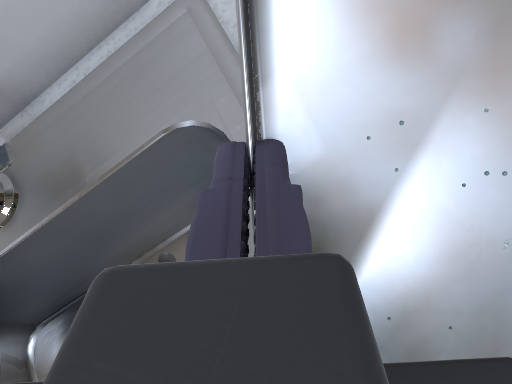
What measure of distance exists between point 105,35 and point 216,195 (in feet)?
1.06

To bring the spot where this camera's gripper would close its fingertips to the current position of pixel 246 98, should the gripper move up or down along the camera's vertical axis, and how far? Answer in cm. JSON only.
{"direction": "up", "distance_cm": 2.2}

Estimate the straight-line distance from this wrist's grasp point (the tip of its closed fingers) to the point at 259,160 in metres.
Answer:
0.02

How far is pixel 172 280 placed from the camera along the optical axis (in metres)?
0.05

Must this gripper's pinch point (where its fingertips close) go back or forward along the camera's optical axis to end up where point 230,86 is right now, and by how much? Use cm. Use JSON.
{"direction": "forward", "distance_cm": 15.9}

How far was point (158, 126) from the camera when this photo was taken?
0.35 m

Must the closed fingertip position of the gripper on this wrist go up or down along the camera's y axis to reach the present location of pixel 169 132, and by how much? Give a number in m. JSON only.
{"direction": "up", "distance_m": 0.036}

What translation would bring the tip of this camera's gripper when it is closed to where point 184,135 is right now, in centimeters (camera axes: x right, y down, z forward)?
(-5.9, -3.5, 19.0)

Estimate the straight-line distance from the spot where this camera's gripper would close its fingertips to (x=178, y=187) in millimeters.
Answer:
276

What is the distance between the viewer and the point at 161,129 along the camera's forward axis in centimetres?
34.7

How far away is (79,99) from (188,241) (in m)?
0.33

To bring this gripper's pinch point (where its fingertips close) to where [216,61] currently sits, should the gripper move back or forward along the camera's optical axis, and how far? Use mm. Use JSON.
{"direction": "forward", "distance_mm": 168}

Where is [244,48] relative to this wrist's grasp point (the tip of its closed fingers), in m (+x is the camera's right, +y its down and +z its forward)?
(-0.003, -0.039, -0.015)

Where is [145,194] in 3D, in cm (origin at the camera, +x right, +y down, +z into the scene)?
(-10.8, 0.2, 41.7)

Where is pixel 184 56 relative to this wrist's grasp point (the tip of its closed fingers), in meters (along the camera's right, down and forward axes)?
(-0.057, -0.098, 0.181)

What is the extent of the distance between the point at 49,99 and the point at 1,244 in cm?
14.4

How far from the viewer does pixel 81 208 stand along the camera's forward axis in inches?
15.32

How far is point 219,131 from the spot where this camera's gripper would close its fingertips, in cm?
16.4

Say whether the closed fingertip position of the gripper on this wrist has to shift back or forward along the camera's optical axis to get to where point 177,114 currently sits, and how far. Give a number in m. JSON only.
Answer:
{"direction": "forward", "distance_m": 0.175}

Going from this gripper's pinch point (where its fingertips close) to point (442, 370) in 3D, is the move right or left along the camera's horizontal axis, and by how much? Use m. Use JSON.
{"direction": "right", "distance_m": 0.028}
